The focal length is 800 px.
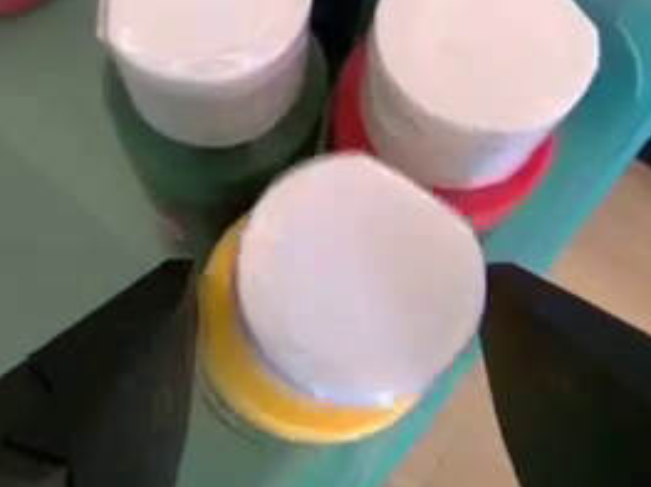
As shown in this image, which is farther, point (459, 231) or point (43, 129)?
point (43, 129)

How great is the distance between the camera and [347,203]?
0.288 ft

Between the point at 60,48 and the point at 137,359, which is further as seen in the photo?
the point at 60,48

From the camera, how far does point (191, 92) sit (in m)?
0.093

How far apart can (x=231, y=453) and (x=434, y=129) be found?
0.106 metres

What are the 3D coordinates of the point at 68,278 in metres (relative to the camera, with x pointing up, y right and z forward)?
(-0.008, -0.060, 0.184)

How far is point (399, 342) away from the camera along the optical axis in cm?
8.5

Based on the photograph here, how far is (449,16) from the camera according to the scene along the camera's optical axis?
0.095 metres

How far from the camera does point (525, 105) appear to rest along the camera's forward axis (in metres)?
0.093

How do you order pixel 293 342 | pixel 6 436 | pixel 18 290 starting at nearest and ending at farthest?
pixel 6 436
pixel 293 342
pixel 18 290

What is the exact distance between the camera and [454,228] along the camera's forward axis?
0.089m

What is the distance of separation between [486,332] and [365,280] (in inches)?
1.13

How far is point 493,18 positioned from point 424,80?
12mm

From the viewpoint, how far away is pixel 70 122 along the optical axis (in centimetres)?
19.4

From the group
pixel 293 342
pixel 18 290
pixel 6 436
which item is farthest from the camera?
pixel 18 290

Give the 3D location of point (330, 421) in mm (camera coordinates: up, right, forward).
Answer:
(-22, 0, 104)

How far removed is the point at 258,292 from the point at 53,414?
0.086 feet

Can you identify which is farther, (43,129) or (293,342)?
(43,129)

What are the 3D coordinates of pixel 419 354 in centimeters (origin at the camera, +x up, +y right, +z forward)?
(-1.1, 1.0, 8.5)

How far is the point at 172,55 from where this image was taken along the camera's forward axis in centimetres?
9.0

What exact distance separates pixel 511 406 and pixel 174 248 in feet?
0.350

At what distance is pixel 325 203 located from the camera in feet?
0.287

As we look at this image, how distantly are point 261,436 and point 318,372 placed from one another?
0.100 m
